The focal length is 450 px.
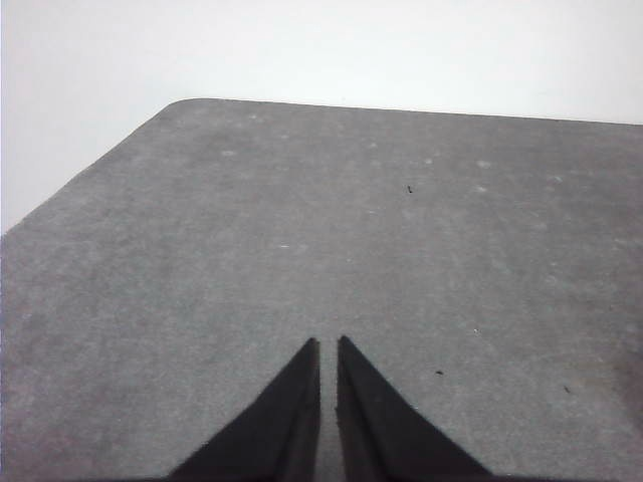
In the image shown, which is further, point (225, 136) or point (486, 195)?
point (225, 136)

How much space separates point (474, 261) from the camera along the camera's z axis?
37.3 centimetres

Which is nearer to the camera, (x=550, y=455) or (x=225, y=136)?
(x=550, y=455)

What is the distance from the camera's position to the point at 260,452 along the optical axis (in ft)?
0.24

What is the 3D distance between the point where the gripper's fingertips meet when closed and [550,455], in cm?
17.3

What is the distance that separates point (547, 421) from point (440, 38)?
0.56 meters

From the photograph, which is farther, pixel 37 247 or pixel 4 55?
pixel 4 55

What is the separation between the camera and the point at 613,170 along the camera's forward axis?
54.1 centimetres

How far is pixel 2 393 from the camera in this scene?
251 mm

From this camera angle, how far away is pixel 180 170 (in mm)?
502

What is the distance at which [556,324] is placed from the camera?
31.4 centimetres

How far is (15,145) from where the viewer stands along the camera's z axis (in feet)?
2.47

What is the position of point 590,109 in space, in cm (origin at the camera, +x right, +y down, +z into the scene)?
(39.6, -20.0, 69.6)

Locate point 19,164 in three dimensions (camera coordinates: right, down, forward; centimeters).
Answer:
(-51.9, -13.0, 76.9)

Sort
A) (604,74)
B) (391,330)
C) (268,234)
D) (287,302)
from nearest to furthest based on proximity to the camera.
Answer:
(391,330) < (287,302) < (268,234) < (604,74)

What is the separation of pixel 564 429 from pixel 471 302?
104 mm

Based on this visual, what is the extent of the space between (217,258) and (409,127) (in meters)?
0.39

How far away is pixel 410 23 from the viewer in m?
0.65

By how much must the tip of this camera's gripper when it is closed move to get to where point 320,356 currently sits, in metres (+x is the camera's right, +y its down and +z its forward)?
(-0.006, 0.042, 0.158)

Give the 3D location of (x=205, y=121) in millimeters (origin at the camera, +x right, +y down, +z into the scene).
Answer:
(-174, -170, 644)

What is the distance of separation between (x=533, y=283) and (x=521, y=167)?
23.5 cm

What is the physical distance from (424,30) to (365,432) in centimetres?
67.2

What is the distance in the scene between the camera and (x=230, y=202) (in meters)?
0.44

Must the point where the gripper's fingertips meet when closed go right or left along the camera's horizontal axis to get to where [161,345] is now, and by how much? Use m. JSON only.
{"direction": "left", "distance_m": 0.105}

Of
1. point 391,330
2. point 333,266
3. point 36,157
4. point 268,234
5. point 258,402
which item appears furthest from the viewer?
point 36,157

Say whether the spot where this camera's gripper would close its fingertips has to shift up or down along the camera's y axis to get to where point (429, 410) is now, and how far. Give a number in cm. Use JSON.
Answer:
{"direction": "down", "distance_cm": 6.3}

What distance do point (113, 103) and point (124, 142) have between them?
0.20m
